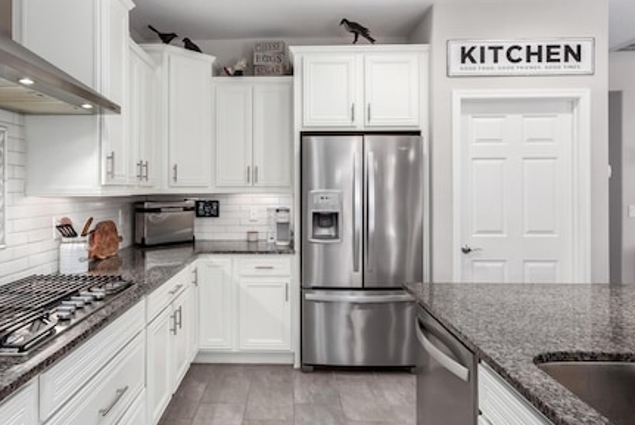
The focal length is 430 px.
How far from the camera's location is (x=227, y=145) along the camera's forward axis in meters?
3.67

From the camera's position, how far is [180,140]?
11.1 feet

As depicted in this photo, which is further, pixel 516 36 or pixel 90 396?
pixel 516 36

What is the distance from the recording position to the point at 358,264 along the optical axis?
3.36m

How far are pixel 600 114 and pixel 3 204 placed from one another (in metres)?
3.89

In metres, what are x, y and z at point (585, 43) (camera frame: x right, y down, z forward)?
(1.96, -1.25, 3.33)

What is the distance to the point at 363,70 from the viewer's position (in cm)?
342

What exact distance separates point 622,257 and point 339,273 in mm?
3360

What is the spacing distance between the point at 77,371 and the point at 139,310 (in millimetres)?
627

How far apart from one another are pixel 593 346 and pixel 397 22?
120 inches

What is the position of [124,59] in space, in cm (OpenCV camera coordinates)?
(-112, -88, 237)

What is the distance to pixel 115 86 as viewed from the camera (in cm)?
227

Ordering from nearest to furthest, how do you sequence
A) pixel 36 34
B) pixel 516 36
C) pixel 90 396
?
pixel 90 396 < pixel 36 34 < pixel 516 36

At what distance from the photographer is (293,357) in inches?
139

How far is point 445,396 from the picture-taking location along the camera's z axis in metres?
1.71

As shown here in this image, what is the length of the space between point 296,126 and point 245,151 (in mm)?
565

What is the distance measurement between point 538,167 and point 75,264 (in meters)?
3.26

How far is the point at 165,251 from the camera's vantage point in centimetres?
325

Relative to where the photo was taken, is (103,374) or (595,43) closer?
(103,374)

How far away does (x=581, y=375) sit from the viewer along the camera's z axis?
130cm

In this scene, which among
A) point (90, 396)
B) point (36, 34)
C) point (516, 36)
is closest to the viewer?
point (90, 396)

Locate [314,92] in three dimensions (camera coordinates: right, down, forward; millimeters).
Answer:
(-35, -961, 3418)

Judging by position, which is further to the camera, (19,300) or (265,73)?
(265,73)
